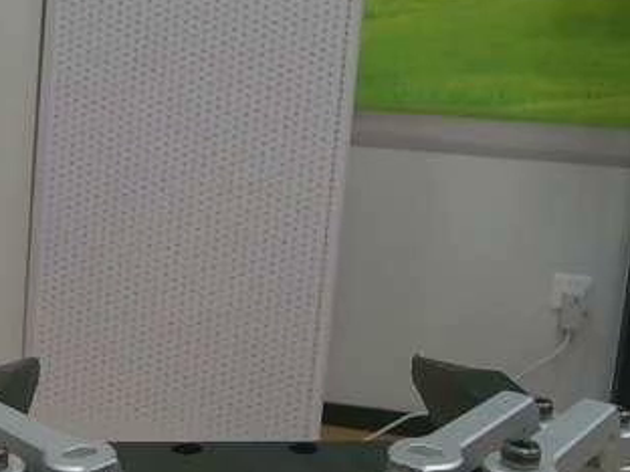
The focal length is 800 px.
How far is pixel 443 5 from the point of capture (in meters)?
1.86

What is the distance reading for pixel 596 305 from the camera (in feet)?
6.45

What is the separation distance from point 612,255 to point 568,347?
23.8 cm

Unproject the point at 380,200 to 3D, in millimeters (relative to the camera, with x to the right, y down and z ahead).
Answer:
(149, -84, 1927)

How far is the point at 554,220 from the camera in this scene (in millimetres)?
1935

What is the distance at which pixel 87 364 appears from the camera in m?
1.42

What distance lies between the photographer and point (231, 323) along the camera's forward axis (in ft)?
4.63

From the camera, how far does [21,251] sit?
4.695ft

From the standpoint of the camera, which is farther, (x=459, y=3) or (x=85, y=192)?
(x=459, y=3)

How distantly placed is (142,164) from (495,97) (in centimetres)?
90.1

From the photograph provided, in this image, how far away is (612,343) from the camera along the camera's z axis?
1.98 meters

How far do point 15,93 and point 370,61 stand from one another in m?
0.84

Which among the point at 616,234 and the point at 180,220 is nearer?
the point at 180,220

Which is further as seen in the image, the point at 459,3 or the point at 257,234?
the point at 459,3

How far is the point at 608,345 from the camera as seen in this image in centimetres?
198.0

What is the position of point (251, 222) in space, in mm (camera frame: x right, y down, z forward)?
(-113, -22, 1386)

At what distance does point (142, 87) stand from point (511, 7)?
93.4cm

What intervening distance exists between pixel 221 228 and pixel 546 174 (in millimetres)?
876

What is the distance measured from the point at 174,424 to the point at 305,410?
0.24 m

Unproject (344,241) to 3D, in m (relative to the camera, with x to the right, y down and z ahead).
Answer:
(0.064, 0.012, 1.942)

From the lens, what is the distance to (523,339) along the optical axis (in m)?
1.98
